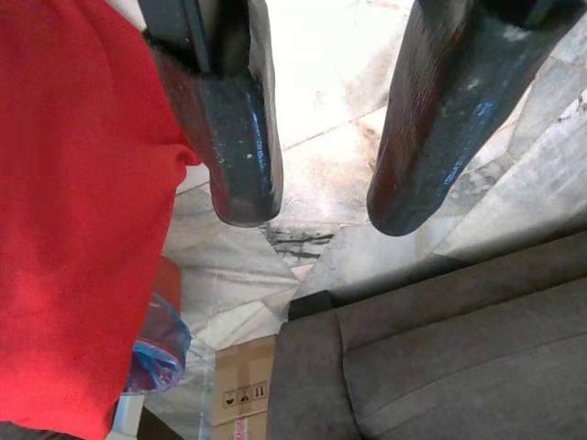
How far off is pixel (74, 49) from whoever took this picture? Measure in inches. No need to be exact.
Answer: 17 inches
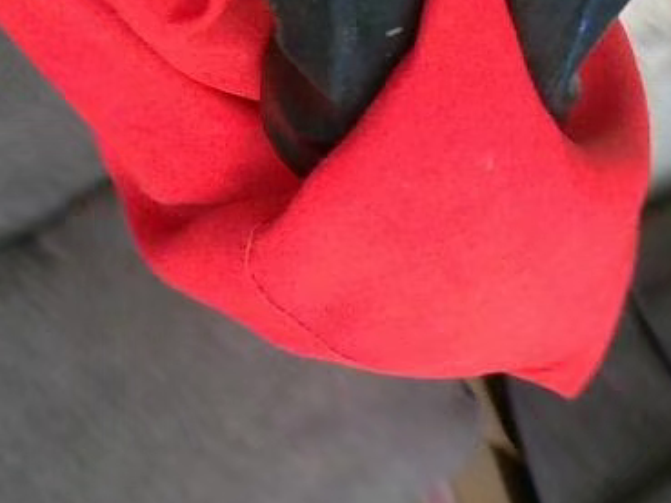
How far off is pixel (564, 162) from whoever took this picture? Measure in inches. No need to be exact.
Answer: 3 inches
